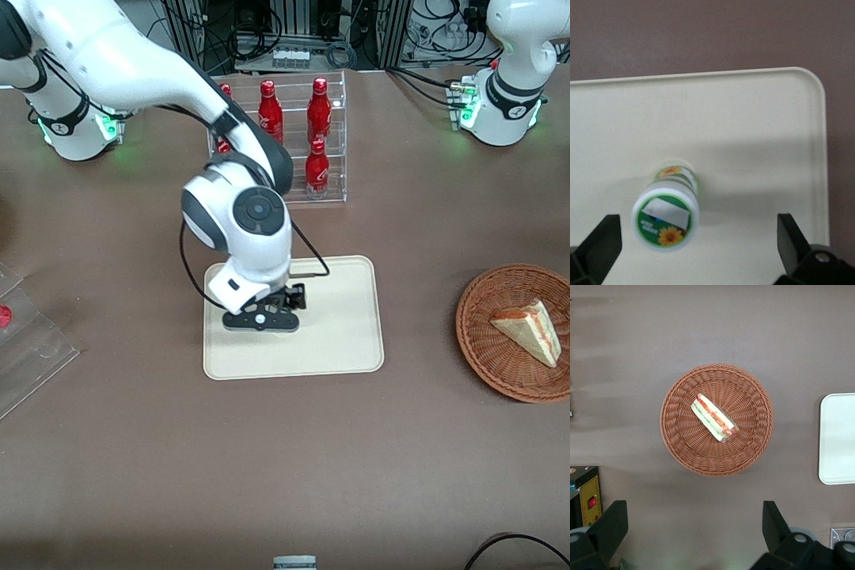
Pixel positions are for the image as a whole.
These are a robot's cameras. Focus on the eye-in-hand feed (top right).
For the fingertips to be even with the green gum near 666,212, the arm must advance 0.056 meters.
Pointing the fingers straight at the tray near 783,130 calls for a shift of 0.084 meters to the right and 0.026 meters up.
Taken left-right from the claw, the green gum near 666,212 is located 0.031 meters to the left.
